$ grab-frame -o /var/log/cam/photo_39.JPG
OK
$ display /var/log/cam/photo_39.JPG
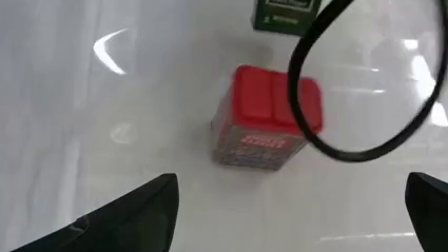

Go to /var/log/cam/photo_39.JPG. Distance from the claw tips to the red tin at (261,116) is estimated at 121 millimeters.
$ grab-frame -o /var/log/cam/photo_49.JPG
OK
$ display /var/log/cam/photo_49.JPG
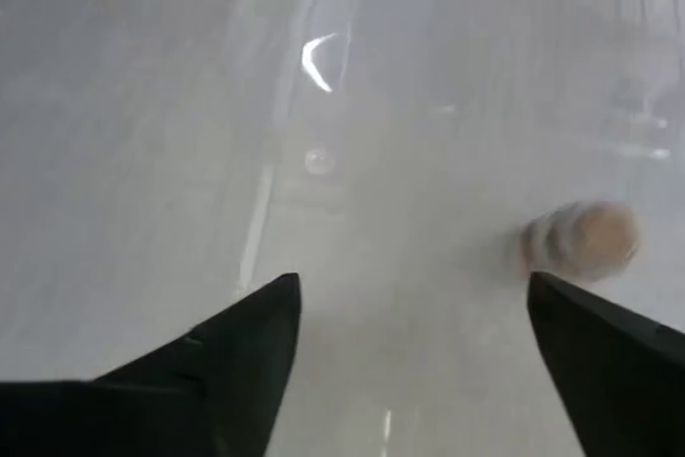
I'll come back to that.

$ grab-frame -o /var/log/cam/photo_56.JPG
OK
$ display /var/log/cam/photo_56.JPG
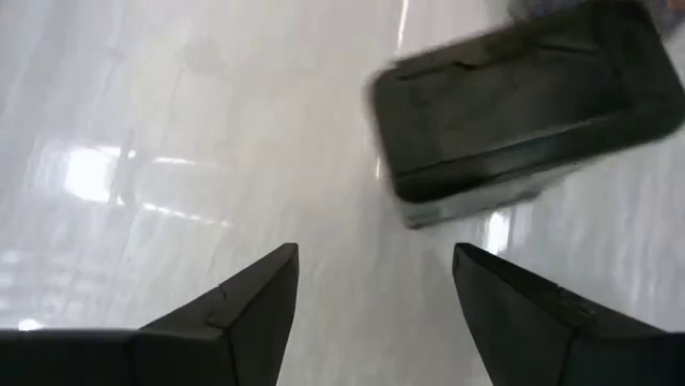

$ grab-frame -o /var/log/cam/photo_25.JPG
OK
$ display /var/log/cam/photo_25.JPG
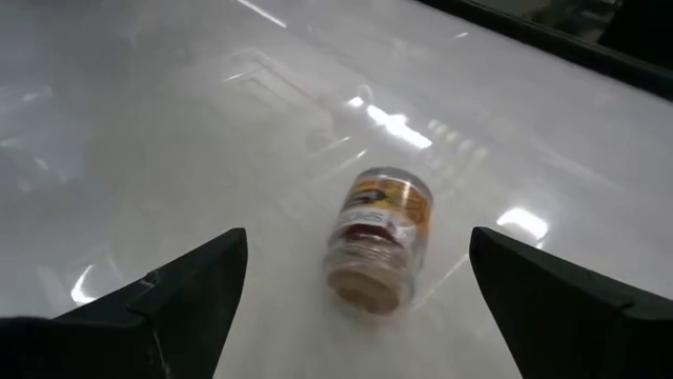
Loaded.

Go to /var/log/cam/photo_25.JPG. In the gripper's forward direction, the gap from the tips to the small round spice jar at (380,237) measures 18 millimeters.
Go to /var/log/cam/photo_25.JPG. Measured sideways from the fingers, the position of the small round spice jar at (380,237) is 6 millimeters right.
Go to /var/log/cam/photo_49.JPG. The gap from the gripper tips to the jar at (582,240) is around 121 millimeters.
